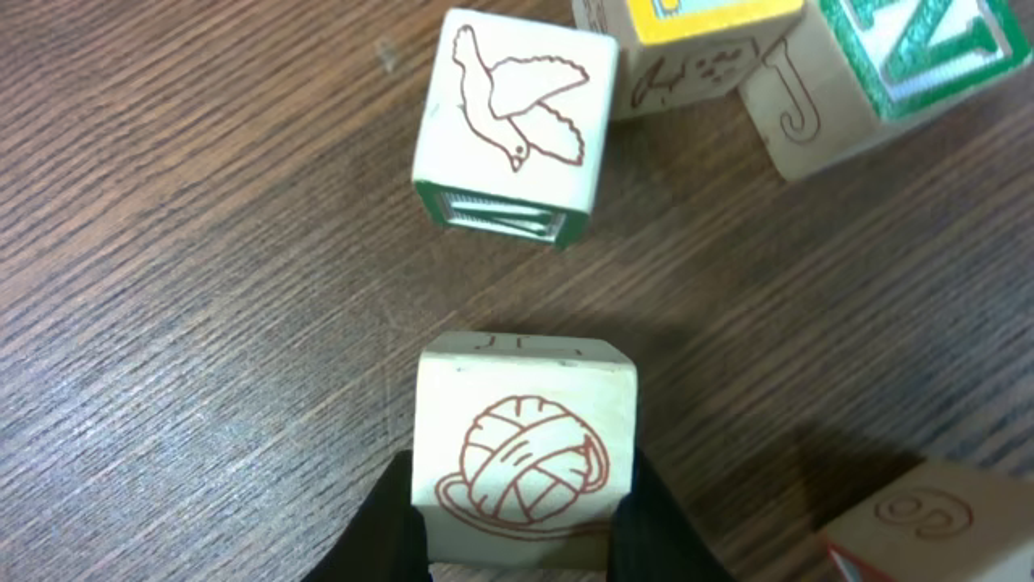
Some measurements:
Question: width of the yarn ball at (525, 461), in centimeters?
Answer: 2.0 cm

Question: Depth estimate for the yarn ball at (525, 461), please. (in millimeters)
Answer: Looks like 75 mm.

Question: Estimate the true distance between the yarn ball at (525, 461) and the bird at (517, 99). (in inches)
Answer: Around 2.2 in, point to point.

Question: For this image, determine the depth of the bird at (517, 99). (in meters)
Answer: Estimated at 0.083 m.

